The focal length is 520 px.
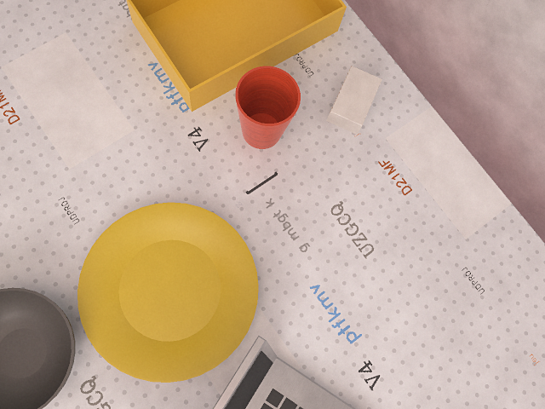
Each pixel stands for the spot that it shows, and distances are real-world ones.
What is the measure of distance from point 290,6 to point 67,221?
434 millimetres

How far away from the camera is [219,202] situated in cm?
68.7

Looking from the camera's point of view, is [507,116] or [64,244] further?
[507,116]

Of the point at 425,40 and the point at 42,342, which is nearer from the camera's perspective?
the point at 42,342

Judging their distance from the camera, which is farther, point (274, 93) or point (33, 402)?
point (274, 93)

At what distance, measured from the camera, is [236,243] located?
2.170ft

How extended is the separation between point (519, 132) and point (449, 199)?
6.91 inches

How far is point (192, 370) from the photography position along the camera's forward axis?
0.618m

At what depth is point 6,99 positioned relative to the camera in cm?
69.6

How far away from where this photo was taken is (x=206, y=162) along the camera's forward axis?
27.51 inches

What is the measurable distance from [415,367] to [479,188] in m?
0.259

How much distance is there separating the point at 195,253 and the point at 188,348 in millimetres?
116

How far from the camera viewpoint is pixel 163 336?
0.634 metres

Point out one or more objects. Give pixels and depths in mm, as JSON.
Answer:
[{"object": "box", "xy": [354, 100], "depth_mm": 707}, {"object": "plate", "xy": [168, 292], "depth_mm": 648}, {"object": "cup", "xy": [266, 105], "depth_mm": 700}]

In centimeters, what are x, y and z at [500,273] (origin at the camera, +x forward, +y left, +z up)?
(69.7, -30.3, -9.1)

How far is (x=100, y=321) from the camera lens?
0.625 metres

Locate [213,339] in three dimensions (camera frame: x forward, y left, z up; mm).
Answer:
(633, 71, -163)

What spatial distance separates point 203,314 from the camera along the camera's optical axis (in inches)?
25.39
